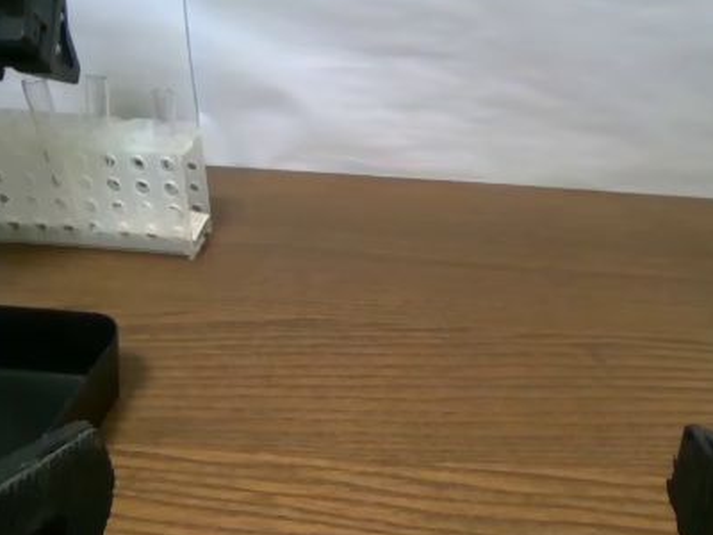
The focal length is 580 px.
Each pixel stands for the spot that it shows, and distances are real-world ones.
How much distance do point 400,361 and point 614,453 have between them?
0.138 m

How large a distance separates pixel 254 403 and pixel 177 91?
1.252 feet

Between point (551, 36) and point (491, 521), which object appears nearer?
point (491, 521)

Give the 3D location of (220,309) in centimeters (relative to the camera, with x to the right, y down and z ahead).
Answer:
(-9.5, 3.0, 41.7)

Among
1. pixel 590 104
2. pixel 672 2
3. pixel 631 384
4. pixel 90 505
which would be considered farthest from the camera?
pixel 590 104

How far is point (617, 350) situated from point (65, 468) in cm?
37.6

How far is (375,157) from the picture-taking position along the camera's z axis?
618 mm

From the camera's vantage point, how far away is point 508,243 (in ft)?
1.674

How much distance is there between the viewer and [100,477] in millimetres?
94

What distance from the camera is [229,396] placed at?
13.55 inches

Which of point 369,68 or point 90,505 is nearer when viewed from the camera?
point 90,505

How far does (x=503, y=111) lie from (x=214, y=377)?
1.288ft

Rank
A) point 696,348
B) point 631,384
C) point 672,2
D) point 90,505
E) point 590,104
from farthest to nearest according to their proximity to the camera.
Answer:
point 590,104 > point 672,2 > point 696,348 > point 631,384 > point 90,505

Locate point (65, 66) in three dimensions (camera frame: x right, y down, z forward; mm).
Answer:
(-195, -135, 406)

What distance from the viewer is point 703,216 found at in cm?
57.4

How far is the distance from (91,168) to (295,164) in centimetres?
22.9

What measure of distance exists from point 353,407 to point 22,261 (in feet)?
0.976

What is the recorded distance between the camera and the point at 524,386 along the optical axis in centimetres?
35.7

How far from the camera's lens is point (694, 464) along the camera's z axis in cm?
8.4

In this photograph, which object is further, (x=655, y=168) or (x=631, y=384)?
(x=655, y=168)

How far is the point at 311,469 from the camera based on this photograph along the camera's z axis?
300 mm

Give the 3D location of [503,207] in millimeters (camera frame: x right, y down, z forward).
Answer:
(147, -59, 573)

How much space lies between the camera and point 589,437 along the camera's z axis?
0.322m
